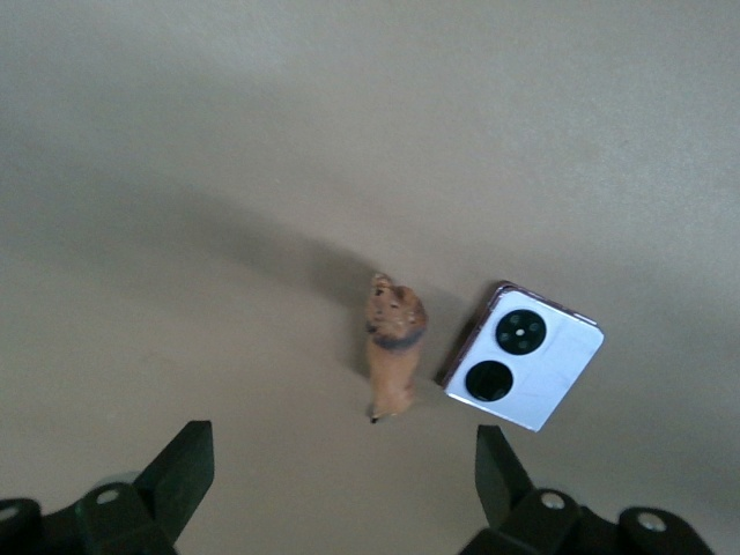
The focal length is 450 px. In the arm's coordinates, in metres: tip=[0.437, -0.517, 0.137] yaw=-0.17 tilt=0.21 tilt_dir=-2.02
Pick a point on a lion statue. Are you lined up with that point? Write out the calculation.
Lion statue: at (393, 347)
Where the gripper would land: (364, 348)
Gap right in the image ≈ 0.017 m
Gap up in the image ≈ 0.008 m
Image right, in the arm's axes = (cos(yaw), sin(yaw)) = (cos(-0.17), sin(-0.17)) = (0.986, -0.169)
Image up, in the arm's axes = (-sin(yaw), cos(yaw)) = (0.169, 0.986)
Move = gap right × image right + gap up × image up = 0.017 × (0.986, -0.169) + 0.008 × (0.169, 0.986) = (0.018, 0.005) m
Goal = tip + move = (0.437, -0.517) + (0.018, 0.005) = (0.455, -0.512) m
Distance to move = √(0.018² + 0.005²) = 0.019 m
Lined up (within 0.02 m)? 0.019 < 0.02, so yes
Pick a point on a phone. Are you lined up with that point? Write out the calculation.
Phone: at (523, 359)
Where the gripper would land: (364, 348)
Gap right in the image ≈ 0.097 m
Gap up in the image ≈ -0.022 m
Image right, in the arm's axes = (cos(yaw), sin(yaw)) = (cos(-0.17), sin(-0.17)) = (0.986, -0.169)
Image up, in the arm's axes = (-sin(yaw), cos(yaw)) = (0.169, 0.986)
Move = gap right × image right + gap up × image up = 0.097 × (0.986, -0.169) + (-0.022) × (0.169, 0.986) = (0.092, -0.038) m
Goal = tip + move = (0.437, -0.517) + (0.092, -0.038) = (0.529, -0.555) m
Distance to move = √(0.092² + (-0.038)²) = 0.100 m
Lined up (within 0.02 m)? 0.100 ≥ 0.02, so no
